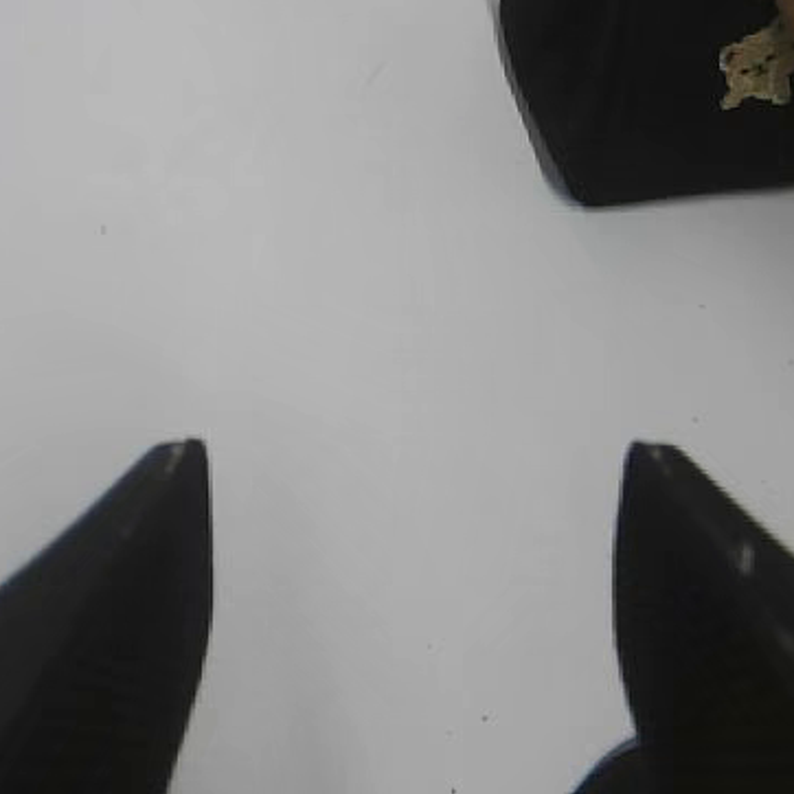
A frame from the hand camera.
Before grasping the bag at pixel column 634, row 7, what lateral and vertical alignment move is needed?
0.084 m to the right, 0.012 m up
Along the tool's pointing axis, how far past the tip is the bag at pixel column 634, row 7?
about 0.306 m
